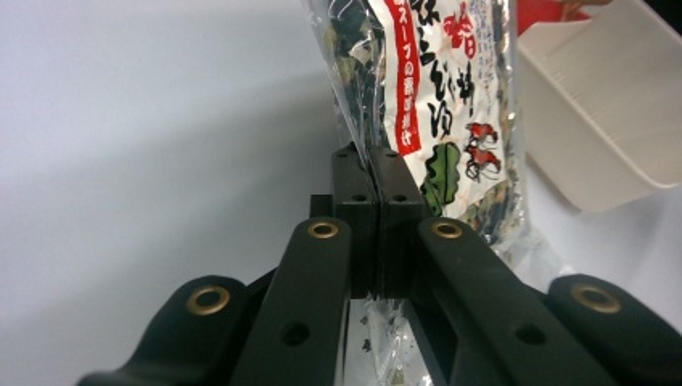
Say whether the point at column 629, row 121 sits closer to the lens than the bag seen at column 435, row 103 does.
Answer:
No
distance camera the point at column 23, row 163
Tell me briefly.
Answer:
Somewhere near 12.2 centimeters.
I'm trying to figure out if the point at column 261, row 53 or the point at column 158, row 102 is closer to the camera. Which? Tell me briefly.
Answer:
The point at column 158, row 102, I think.
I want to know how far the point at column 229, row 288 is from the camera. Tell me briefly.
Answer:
Roughly 6.3 centimeters from the viewpoint.
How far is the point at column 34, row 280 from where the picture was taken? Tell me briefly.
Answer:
Roughly 10.8 centimeters.
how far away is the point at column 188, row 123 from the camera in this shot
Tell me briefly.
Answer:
It's roughly 15.9 centimeters from the lens.
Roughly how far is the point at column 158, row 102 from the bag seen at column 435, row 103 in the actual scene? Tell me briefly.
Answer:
Roughly 12.2 centimeters in a straight line.
